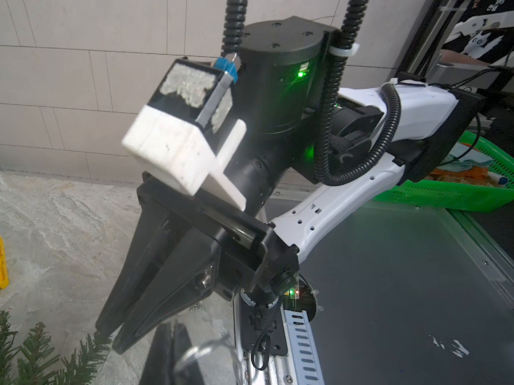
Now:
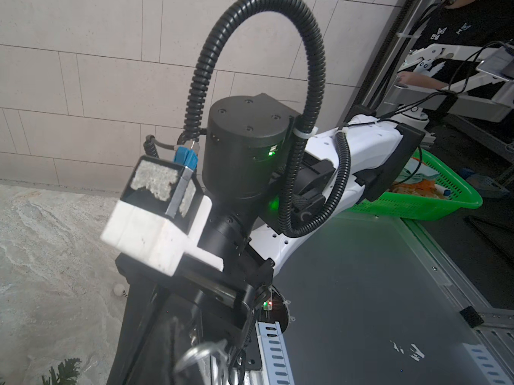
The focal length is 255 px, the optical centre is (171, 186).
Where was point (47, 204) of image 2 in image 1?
[80, 195]
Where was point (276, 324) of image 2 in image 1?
[303, 313]
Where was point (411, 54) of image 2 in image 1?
[453, 29]
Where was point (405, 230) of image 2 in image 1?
[451, 222]
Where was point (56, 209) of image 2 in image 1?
[88, 199]
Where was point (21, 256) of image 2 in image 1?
[58, 242]
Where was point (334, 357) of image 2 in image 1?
[365, 348]
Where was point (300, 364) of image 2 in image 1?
[328, 351]
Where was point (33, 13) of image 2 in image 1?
[66, 15]
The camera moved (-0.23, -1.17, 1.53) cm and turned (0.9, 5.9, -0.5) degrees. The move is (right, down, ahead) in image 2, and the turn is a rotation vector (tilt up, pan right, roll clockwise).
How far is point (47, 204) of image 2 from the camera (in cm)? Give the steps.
Match in image 1: (80, 195)
Lens distortion: small
Corrected for the turn = (80, 195) rotated by (-0.9, -5.9, 0.5) degrees = (49, 199)
Shift in y = 199 − 204 = -5 px, too small to triangulate
Estimated depth ≈ 62.0 cm
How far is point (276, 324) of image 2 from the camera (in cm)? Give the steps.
Match in image 1: (303, 313)
Lens distortion: small, but non-square pixels can throw off triangulation
Estimated depth ≈ 45.7 cm
